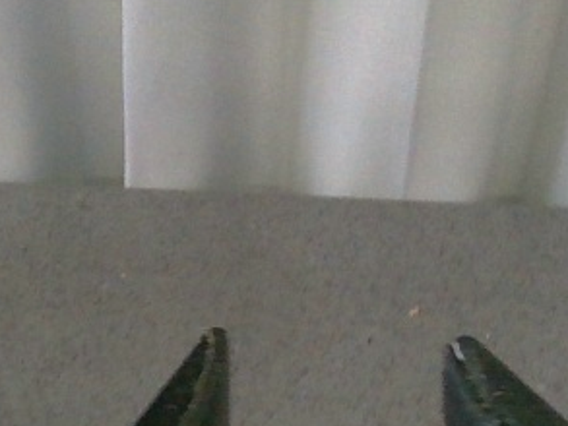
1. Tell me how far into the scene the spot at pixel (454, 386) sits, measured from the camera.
9.5 centimeters.
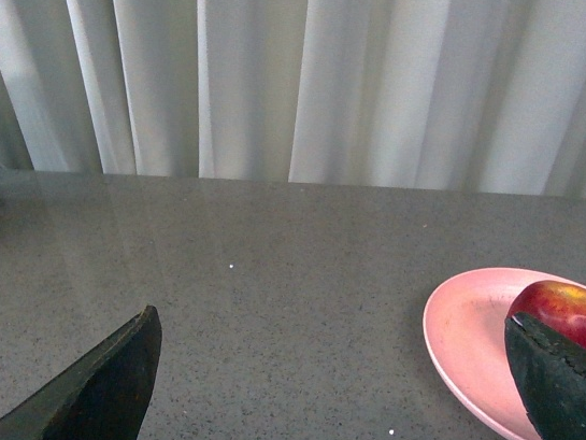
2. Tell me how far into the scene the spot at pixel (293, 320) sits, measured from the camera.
44.2 centimeters.
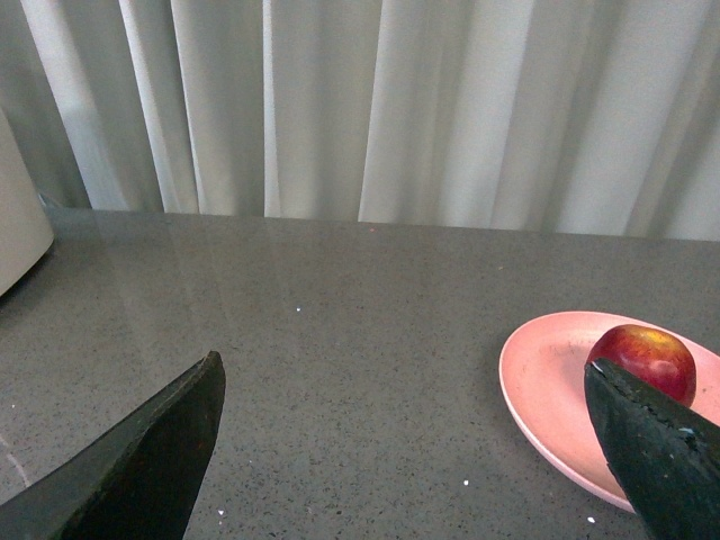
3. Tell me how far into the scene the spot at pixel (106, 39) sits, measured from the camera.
63.0 centimeters.
